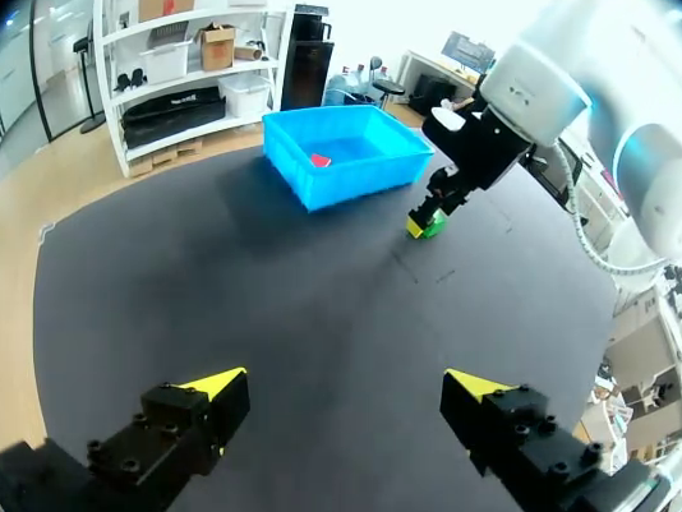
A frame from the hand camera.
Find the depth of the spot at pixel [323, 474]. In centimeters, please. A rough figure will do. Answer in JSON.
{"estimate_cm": 17}
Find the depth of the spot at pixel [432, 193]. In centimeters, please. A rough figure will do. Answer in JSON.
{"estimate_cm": 28}
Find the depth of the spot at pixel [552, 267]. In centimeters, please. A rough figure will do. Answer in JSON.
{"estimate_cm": 42}
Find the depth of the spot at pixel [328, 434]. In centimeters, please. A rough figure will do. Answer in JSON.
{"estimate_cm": 20}
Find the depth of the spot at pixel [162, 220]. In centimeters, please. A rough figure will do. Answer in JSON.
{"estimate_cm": 30}
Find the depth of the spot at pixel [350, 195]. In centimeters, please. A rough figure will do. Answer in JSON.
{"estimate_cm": 37}
